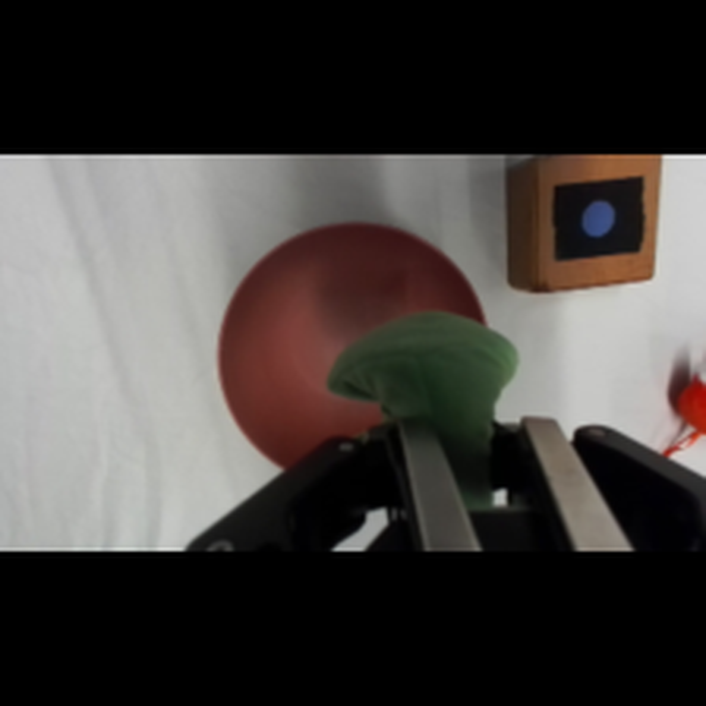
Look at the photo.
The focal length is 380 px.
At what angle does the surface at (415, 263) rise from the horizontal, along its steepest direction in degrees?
approximately 67 deg
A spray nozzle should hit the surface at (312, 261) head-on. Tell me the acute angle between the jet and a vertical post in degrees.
approximately 61 deg
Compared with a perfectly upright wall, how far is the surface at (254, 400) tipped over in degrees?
approximately 23 deg
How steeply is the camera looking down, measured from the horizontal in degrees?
approximately 77 deg
